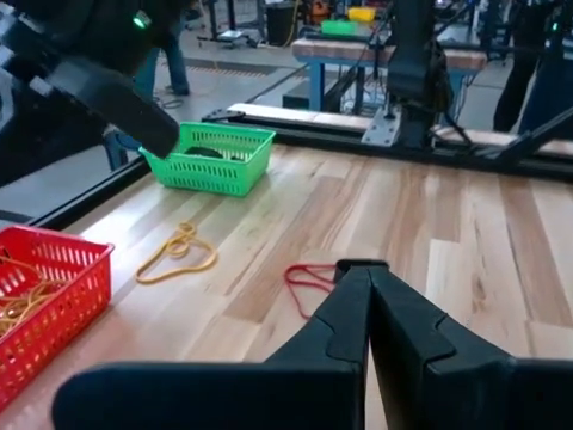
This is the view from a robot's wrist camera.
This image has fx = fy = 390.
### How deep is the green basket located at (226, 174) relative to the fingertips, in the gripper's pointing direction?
~385 millimetres.

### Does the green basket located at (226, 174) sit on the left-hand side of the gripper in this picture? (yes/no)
Yes.

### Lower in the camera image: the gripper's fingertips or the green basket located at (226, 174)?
The gripper's fingertips.

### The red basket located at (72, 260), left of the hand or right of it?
Left.

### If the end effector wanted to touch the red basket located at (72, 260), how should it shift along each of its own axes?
Left by 245 millimetres; down by 96 millimetres; forward by 209 millimetres.

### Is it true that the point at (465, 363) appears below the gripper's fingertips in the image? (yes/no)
Yes.

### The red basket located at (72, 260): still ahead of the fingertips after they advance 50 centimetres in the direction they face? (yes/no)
No.

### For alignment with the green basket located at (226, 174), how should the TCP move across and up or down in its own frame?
Left by 151 millimetres; down by 61 millimetres.

